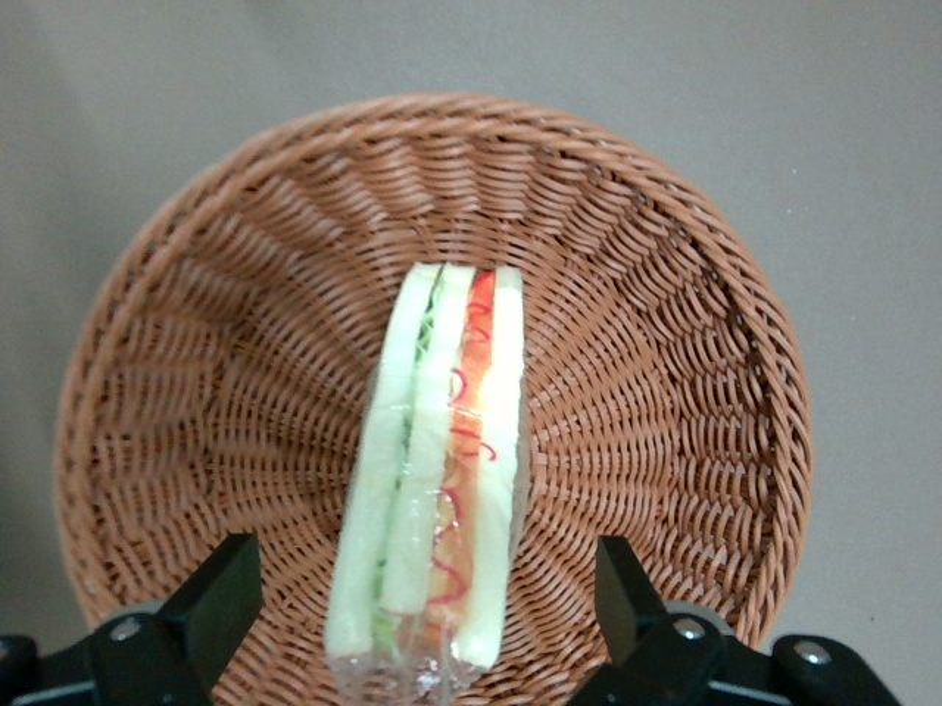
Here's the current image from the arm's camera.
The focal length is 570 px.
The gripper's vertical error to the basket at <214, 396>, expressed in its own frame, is 0.8 in up.
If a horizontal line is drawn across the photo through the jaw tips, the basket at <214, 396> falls above it.
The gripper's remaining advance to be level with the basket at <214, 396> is 3.7 in.
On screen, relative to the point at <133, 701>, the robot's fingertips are higher.
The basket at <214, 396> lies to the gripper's left.
